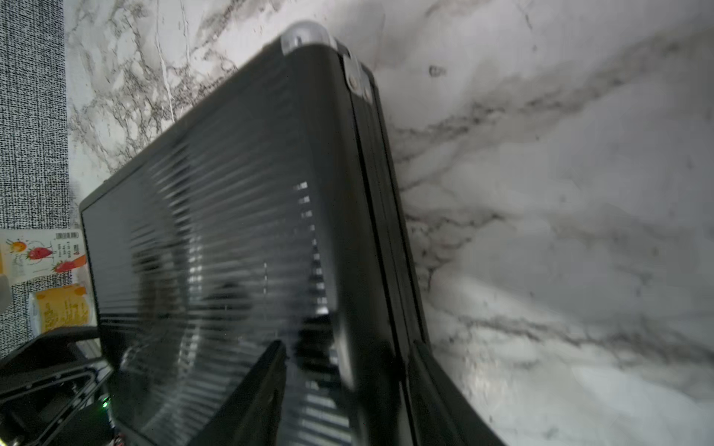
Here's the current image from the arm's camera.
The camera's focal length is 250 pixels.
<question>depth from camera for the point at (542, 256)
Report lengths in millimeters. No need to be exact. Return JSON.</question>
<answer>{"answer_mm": 110}</answer>
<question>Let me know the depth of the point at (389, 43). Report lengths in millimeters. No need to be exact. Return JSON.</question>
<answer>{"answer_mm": 140}</answer>
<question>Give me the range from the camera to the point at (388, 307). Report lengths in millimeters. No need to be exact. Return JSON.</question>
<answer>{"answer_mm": 92}</answer>
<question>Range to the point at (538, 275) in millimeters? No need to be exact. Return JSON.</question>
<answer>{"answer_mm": 111}</answer>
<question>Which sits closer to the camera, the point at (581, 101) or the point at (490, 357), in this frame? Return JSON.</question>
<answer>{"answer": "point at (581, 101)"}</answer>
